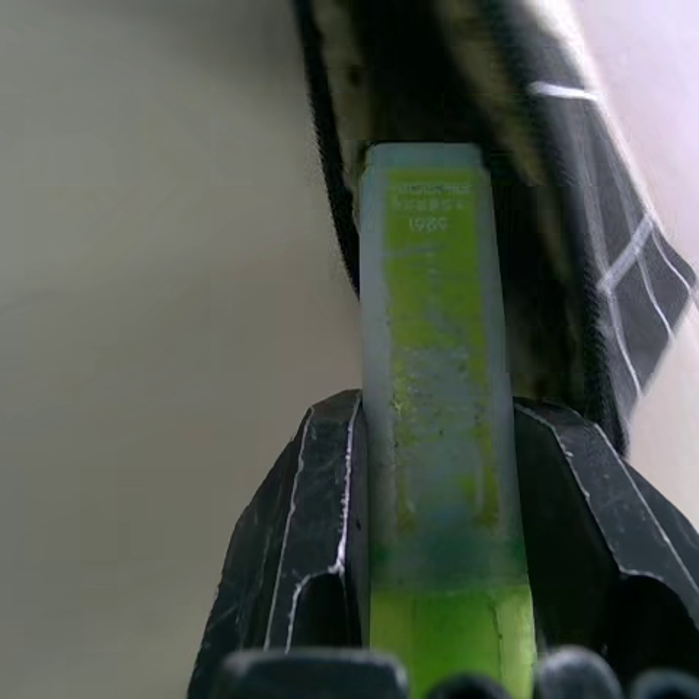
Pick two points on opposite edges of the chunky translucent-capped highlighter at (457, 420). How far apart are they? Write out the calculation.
Real size ≈ 2.2 cm
Opposite edges: (367, 423), (513, 419)
Apparent size = sqrt((513 - 367)^2 + (423 - 419)^2) = 146 px
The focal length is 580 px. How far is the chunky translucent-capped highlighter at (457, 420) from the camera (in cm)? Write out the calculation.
Distance from the camera = focal length * real size / apparent size = 580 * 2.2 / 146 = 8.7 cm
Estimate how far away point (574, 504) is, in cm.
6.6
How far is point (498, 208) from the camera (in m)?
0.10
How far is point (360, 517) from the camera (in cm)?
7.2
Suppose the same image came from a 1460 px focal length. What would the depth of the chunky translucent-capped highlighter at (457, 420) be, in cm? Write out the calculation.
Distance from the camera = focal length * real size / apparent size = 1460 * 2.2 / 146 = 22.0 cm
